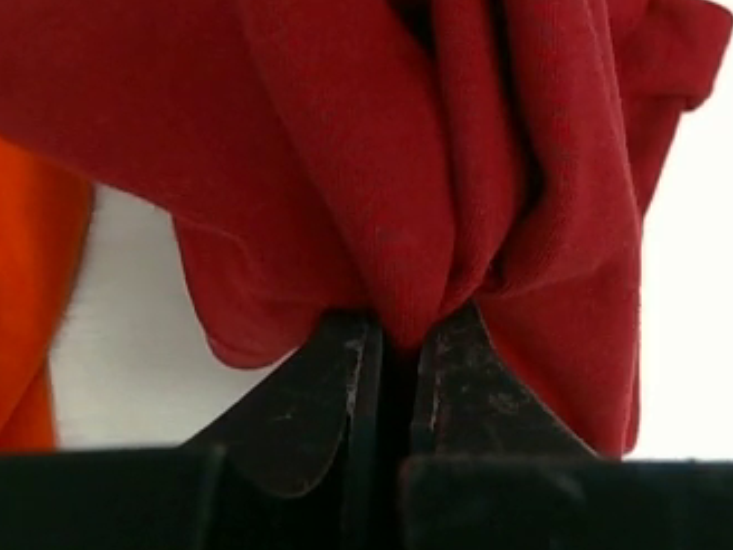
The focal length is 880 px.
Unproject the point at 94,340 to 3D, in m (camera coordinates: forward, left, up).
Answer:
(0.266, 0.078, -0.018)

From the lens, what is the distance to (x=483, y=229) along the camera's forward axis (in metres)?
0.12

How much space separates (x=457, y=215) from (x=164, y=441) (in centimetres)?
17.9

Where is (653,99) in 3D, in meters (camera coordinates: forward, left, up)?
(0.283, -0.097, 0.059)

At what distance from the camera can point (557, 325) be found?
15.1cm

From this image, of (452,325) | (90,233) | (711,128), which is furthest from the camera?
(711,128)

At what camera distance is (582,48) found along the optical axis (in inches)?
4.66

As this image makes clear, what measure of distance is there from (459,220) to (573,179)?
0.059ft

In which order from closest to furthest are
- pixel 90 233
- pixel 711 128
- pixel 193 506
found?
1. pixel 193 506
2. pixel 90 233
3. pixel 711 128

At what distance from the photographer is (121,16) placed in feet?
0.42

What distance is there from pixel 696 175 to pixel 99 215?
0.682ft

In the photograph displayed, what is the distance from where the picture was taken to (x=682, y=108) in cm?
28.9

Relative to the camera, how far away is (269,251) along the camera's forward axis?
5.03 inches

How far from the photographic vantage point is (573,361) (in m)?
0.16

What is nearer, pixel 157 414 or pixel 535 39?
pixel 535 39

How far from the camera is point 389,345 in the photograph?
0.11 m

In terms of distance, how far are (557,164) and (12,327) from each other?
172 millimetres

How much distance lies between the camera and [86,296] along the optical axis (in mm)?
264

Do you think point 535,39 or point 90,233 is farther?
point 90,233

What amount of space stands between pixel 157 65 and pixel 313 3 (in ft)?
0.09

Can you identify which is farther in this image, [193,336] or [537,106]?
[193,336]

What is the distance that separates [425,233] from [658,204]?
0.717 ft

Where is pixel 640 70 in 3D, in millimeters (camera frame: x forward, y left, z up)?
(276, -90, 67)
